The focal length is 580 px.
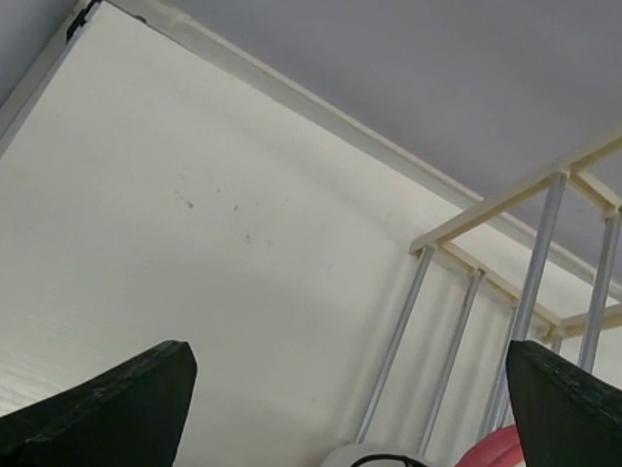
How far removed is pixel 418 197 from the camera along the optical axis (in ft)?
1.916

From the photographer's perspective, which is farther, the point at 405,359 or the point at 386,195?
the point at 386,195

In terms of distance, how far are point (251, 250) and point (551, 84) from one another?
0.937 feet

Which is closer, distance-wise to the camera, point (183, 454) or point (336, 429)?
point (183, 454)

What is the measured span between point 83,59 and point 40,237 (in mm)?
155

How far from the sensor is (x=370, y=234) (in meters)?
0.545

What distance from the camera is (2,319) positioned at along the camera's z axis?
0.404 meters

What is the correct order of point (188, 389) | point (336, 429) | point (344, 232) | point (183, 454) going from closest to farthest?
point (188, 389)
point (183, 454)
point (336, 429)
point (344, 232)

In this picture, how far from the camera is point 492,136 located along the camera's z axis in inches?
21.48

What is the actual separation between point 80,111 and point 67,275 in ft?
0.441

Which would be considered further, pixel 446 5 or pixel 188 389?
pixel 446 5

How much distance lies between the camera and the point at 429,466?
43.6 cm

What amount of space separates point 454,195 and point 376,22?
0.200m

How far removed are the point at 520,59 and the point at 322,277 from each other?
0.244m

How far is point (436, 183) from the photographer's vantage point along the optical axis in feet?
1.963

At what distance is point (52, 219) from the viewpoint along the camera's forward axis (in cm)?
44.1

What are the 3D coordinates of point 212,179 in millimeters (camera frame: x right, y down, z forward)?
(-82, -44, 502)

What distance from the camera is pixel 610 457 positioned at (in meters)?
0.079

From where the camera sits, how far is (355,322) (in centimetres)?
50.6

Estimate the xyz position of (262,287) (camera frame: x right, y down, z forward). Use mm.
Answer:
(-40, 45, 484)

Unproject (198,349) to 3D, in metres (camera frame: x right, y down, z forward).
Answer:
(-0.085, 0.089, 0.446)

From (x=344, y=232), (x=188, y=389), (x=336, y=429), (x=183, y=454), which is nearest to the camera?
(x=188, y=389)

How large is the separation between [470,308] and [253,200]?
23.4 centimetres
